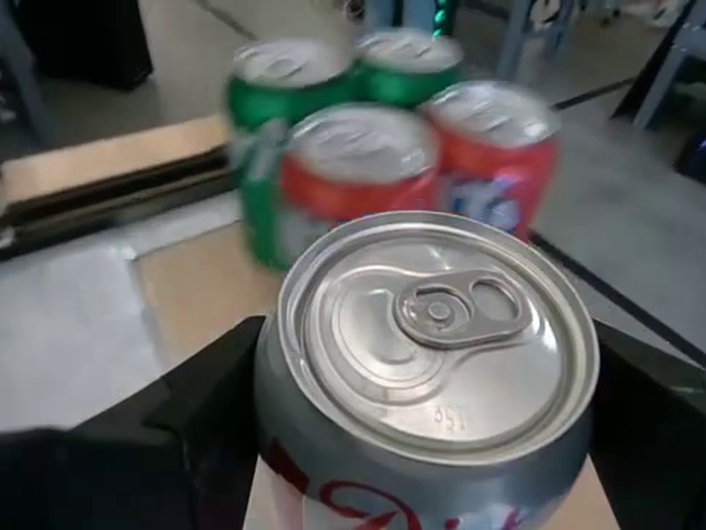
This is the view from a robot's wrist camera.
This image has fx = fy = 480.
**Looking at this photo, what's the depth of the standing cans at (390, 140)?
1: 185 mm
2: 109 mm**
1

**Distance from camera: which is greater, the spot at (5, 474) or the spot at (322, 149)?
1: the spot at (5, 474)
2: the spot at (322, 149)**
2

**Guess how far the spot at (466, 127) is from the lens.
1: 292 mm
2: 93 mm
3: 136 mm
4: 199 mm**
4

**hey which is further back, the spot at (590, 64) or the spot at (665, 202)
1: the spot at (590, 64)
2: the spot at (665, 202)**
1

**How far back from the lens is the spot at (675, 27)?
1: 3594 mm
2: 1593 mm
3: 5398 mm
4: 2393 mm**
4

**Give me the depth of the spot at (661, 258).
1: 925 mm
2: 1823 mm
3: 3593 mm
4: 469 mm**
2

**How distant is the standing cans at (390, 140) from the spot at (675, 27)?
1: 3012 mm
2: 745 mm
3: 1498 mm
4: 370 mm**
1

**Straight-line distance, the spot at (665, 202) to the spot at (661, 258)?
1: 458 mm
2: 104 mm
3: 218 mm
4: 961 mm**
1

